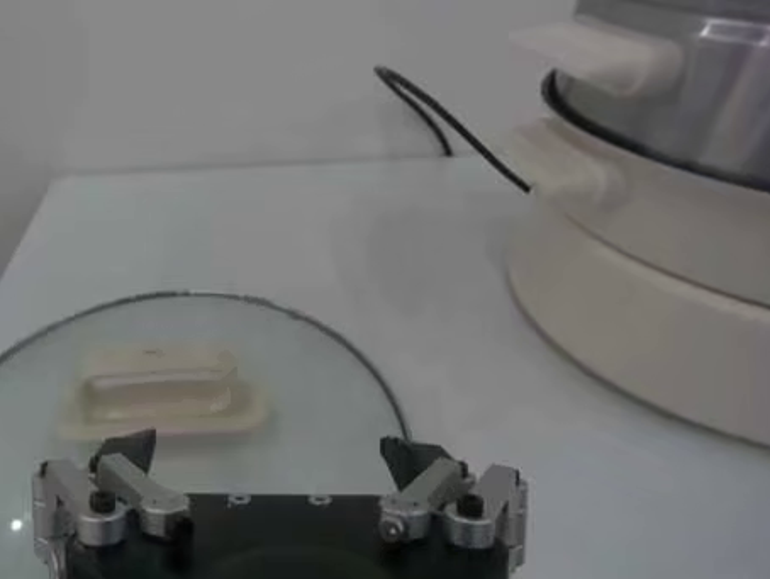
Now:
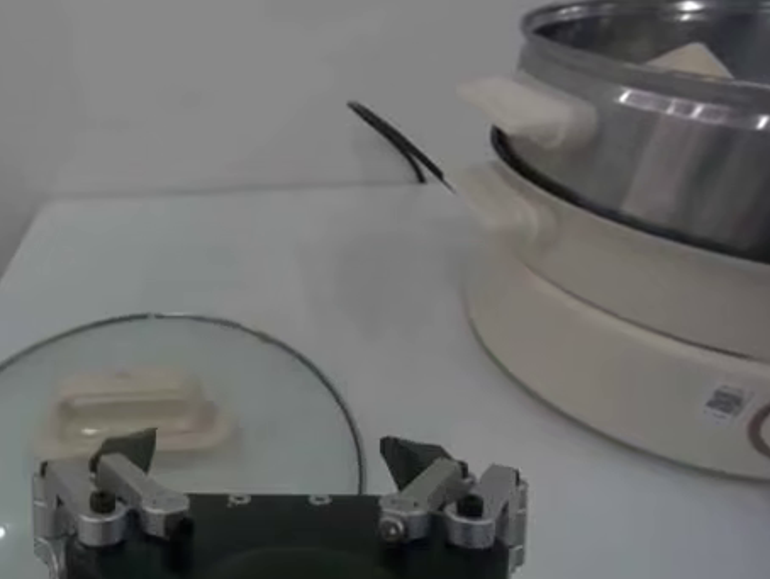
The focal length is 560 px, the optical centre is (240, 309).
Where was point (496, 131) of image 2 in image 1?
[550, 85]
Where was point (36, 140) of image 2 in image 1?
[45, 113]
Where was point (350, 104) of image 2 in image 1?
[377, 70]
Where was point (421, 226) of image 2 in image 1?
[452, 199]
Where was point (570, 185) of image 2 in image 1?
[641, 138]
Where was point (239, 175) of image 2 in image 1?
[258, 149]
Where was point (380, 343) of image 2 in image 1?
[418, 320]
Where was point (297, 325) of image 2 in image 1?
[328, 301]
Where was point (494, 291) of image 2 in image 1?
[543, 261]
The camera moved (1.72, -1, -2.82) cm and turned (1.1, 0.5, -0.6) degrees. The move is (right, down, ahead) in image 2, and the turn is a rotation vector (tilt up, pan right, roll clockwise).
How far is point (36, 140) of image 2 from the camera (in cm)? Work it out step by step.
Same point in image 1: (45, 113)
Lens distortion: small
Without the rotation = (45, 113) rotated by (-1.1, -0.5, 0.6) degrees = (43, 122)
Shift in y = 122 - 140 = -18 px
Pixels from centre = 122 - 309 = -187 px
Depth = (focal length * move down - pixels from centre * move ahead) / shift = (560 * (-1) - (-187) * (-2.82)) / (-18) = (-560 - 527.34) / (-18) = -1087.34 / (-18) = 60.4 cm
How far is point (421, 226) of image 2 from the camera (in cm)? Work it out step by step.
Same point in image 1: (452, 199)
Lens distortion: small
Without the rotation = (452, 199) rotated by (-1.1, -0.5, 0.6) degrees = (447, 213)
Shift in x = 447 - 421 = 26 px
Pixels from centre = 447 - 240 = 207 px
Depth = (focal length * move right - pixels from centre * move ahead) / shift = (560 * 1.72 - 207 * (-2.82)) / 26 = (963.2 - (-583.74)) / 26 = 1546.94 / 26 = 59.5 cm
